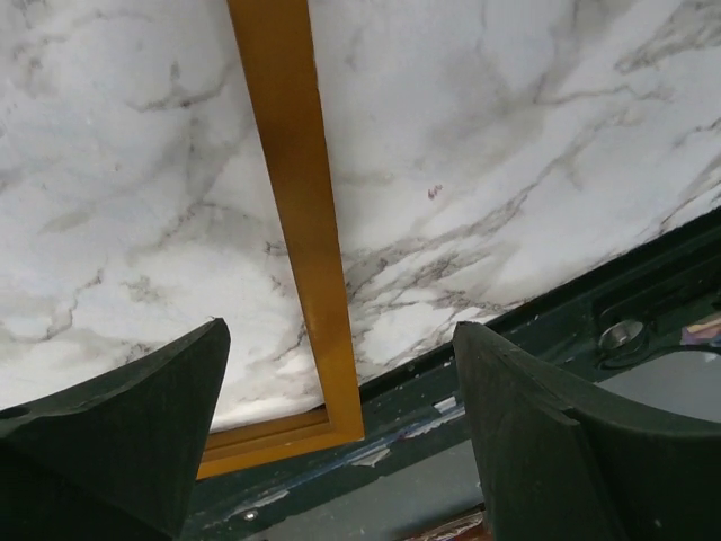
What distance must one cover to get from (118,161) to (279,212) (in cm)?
5.6

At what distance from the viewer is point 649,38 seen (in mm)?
156

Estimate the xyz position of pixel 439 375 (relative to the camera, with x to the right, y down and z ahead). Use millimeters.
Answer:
(51, 67, 297)

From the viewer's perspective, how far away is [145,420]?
0.086 meters

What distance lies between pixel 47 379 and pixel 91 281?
0.074 m

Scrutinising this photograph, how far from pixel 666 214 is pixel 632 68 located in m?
0.097

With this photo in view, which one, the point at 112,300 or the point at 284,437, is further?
the point at 284,437

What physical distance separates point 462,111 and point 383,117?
0.030 meters

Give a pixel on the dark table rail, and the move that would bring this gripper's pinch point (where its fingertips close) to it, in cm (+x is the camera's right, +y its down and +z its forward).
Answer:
[548, 330], offset (12.5, 1.7, 13.4)

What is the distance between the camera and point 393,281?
218 millimetres

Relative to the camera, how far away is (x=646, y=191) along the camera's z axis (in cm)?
21.1

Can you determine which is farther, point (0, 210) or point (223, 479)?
point (223, 479)

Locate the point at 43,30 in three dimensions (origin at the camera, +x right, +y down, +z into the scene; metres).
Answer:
(-0.086, -0.066, 0.118)

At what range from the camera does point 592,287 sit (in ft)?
0.854

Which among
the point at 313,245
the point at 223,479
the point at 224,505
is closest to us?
the point at 313,245

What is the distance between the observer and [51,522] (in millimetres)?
63

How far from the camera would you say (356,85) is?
146 mm

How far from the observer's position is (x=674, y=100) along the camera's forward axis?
178mm
